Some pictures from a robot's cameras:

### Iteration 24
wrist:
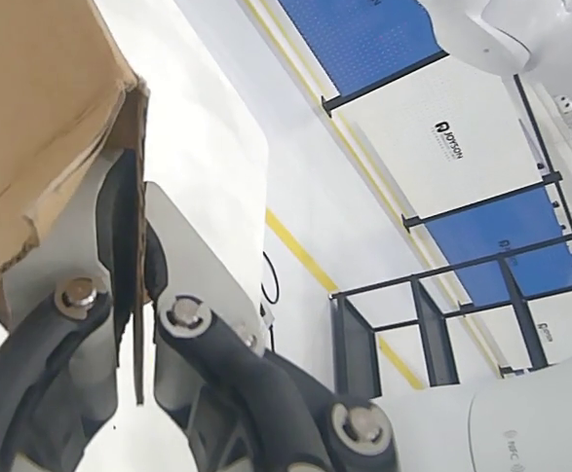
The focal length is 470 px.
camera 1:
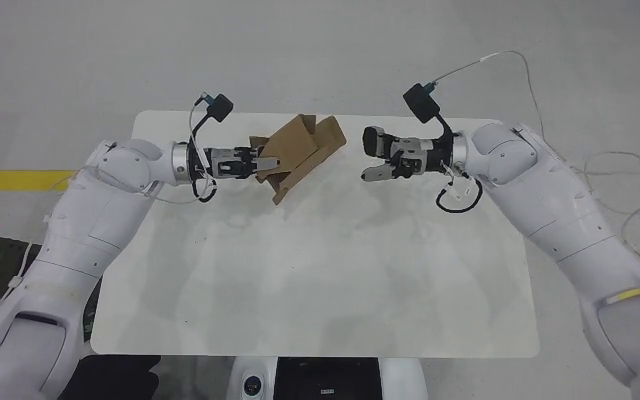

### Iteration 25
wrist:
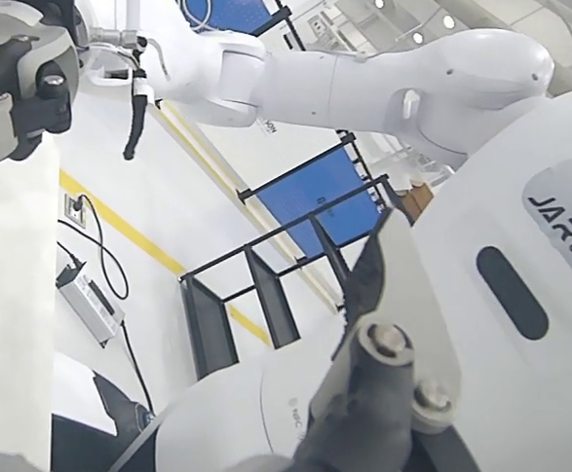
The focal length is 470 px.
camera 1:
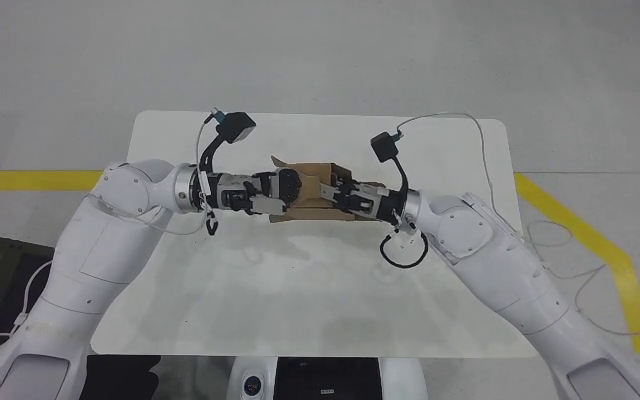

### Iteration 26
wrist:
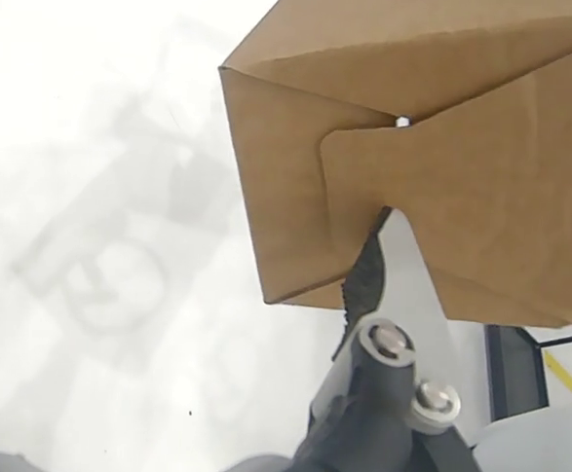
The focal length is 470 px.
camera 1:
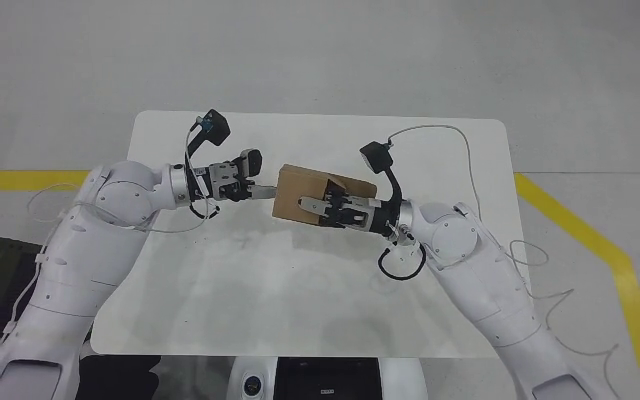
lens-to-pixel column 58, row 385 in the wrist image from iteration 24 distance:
0.07 meters
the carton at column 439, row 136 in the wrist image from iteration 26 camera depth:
0.12 meters
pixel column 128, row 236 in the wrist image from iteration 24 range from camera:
0.11 meters
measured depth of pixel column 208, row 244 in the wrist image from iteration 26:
0.39 meters
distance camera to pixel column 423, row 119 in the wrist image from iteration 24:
3.62 meters
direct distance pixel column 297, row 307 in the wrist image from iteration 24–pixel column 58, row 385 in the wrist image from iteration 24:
2.09 meters
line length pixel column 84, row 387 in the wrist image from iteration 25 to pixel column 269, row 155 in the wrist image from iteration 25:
3.31 meters
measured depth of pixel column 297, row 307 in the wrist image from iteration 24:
2.14 meters
